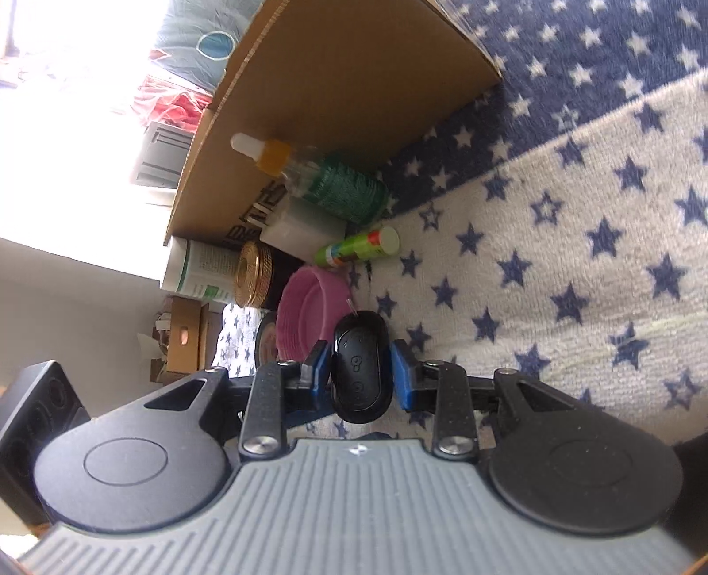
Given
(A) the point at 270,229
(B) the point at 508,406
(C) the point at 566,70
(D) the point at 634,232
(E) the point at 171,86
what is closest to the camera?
(B) the point at 508,406

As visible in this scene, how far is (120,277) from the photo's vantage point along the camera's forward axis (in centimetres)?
99.8

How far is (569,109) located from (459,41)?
0.217 ft

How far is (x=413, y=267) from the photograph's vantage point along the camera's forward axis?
185 millimetres

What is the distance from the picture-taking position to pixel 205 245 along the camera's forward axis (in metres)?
0.302

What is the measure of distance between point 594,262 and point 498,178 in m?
0.068

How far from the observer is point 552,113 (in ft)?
0.433

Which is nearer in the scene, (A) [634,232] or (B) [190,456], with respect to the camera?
(B) [190,456]

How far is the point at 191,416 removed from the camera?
0.212 feet

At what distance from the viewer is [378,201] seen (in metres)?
0.218

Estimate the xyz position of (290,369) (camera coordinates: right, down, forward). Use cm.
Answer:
(-2.2, 2.8, 10.1)

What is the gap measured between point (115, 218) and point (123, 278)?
0.255 meters

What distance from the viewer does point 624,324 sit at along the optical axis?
9.2 centimetres

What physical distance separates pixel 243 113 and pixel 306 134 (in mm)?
44

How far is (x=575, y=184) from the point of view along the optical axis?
0.119 m

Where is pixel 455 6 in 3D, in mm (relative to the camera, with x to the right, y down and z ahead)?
(83, -244, 208)

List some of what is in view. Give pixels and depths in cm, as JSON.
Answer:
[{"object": "black key fob", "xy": [361, 367], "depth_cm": 14.1}]

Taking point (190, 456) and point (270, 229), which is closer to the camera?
point (190, 456)
